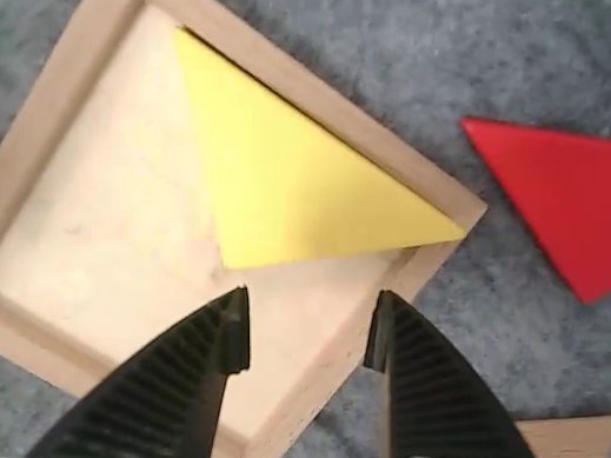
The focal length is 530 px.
[INFO] distance camera to the red triangle at <577, 204>: 6.3 inches.
[INFO] the yellow triangle at <284, 185> range from camera: 6.1 inches.
[INFO] the surface at <193, 343> depth (from camera): 4.1 inches.
[INFO] the surface at <35, 85> compared to the surface at <610, 314>, nearer: The surface at <35, 85>.
[INFO] the wooden tray at <47, 115> depth from viewpoint: 5.9 inches.
[INFO] depth of the surface at <225, 152>: 6.0 inches.
[INFO] the surface at <106, 105> camera depth: 5.9 inches.
